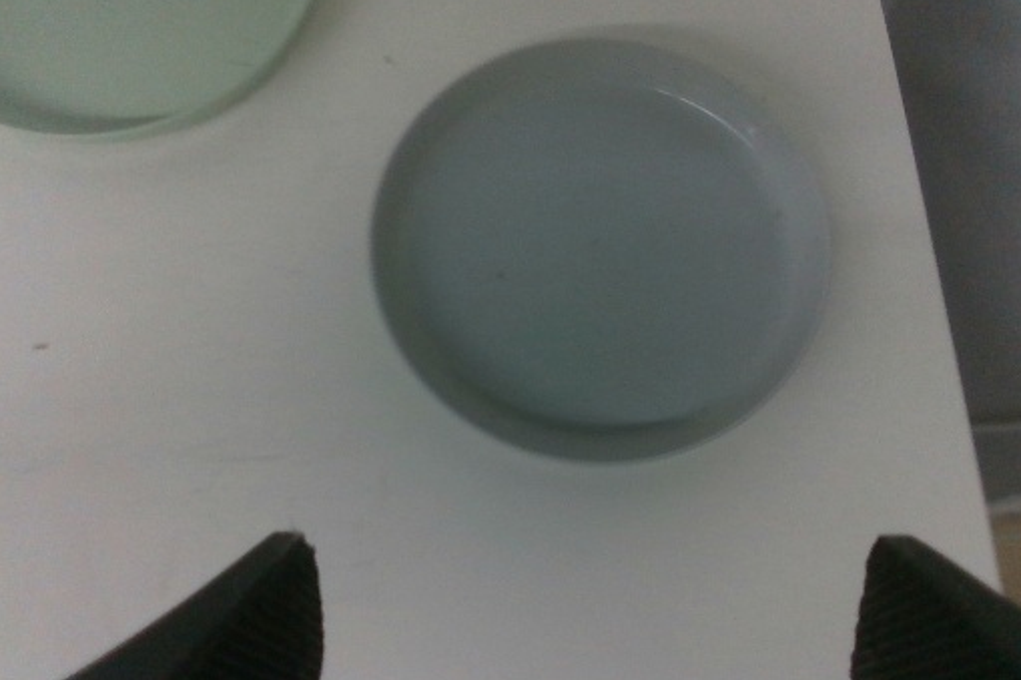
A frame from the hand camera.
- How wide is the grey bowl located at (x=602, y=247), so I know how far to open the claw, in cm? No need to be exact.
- The real width of the grey bowl located at (x=602, y=247) is roughly 19 cm.
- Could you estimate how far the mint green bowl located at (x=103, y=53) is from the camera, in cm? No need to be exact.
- The mint green bowl located at (x=103, y=53) sits 41 cm from the camera.
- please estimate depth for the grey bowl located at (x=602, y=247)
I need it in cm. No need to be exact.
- Judging by eye, the grey bowl located at (x=602, y=247) is 39 cm from the camera.
